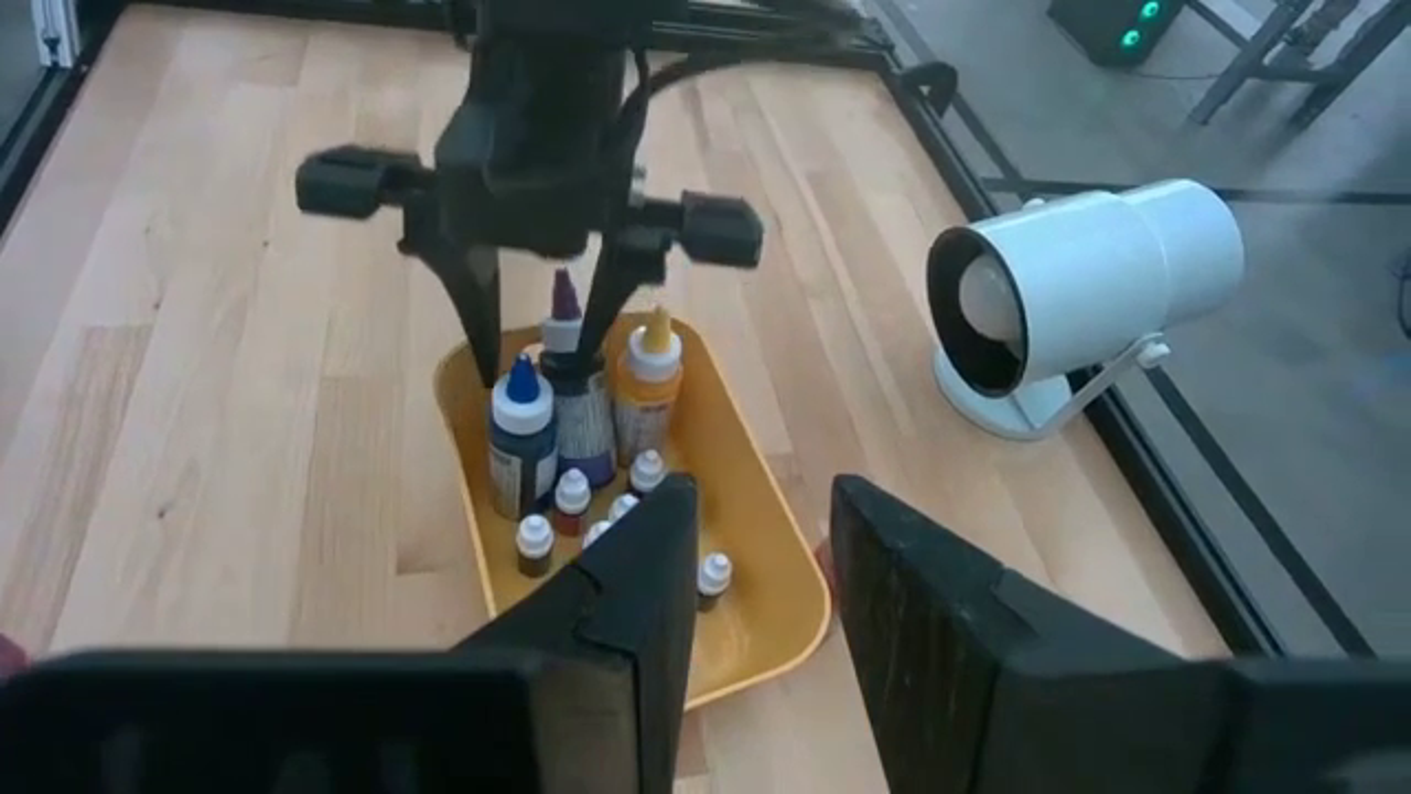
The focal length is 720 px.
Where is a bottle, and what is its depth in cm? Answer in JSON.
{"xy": [521, 395], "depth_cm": 33.2}
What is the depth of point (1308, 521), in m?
1.64
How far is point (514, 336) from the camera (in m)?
0.35
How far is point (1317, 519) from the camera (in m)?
1.65
